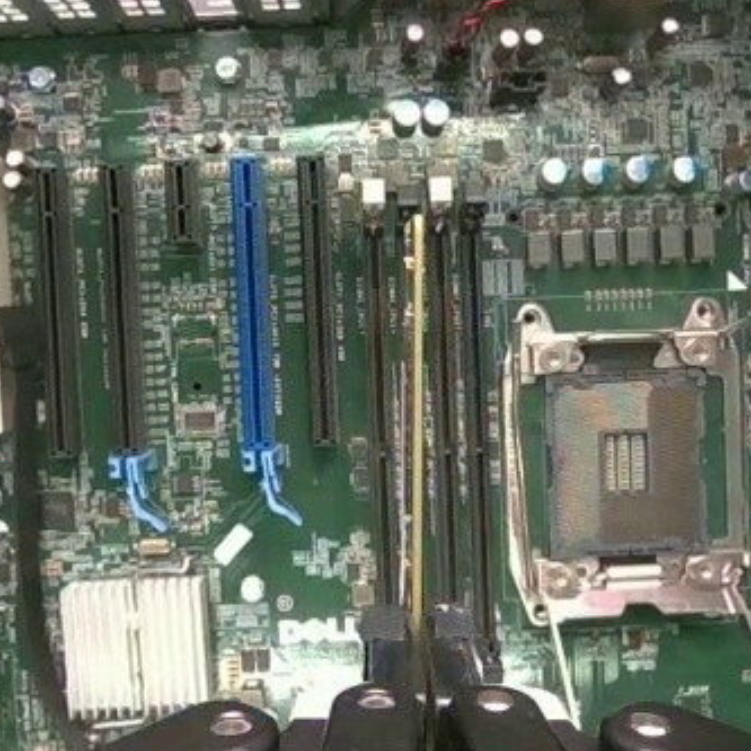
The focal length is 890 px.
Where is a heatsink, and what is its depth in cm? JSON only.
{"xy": [138, 639], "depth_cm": 27.9}
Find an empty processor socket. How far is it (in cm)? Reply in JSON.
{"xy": [634, 456], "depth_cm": 28.4}
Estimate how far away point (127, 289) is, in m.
0.279
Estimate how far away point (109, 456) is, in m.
0.271
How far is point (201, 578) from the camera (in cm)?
28.0
